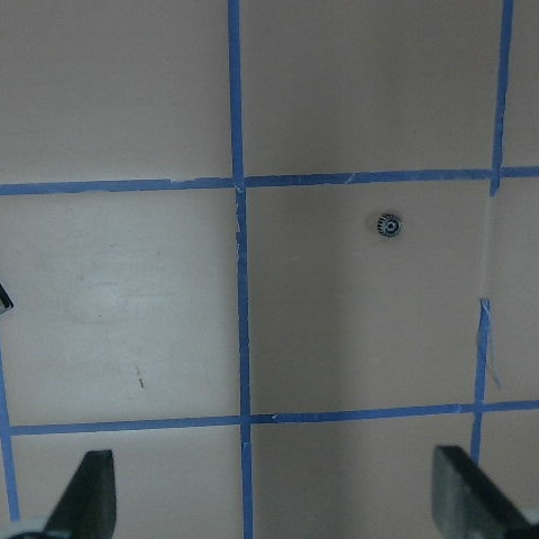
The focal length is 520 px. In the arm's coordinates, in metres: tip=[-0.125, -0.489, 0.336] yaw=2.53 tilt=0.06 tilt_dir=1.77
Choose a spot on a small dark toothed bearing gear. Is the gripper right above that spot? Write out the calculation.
Small dark toothed bearing gear: at (390, 224)
Going straight down, the gripper lands at: (229, 276)
Offset right in the image ≈ 0.154 m
Offset up in the image ≈ 0.047 m
Image right, in the arm's axes = (cos(yaw), sin(yaw)) = (cos(2.53), sin(2.53)) = (-0.819, 0.574)
Image up, in the arm's axes = (-sin(yaw), cos(yaw)) = (-0.574, -0.819)
Move = offset right * image right + offset up * image up = 0.154 * (-0.819, 0.574) + 0.047 * (-0.574, -0.819) = (-0.153, 0.050) m
Target = tip + move = (-0.125, -0.489) + (-0.153, 0.050) = (-0.278, -0.439) m
Length of the move = sqrt((-0.153)^2 + 0.050^2) = 0.161 m
Lined up (within 0.02 m)? 0.161 >= 0.02, so no
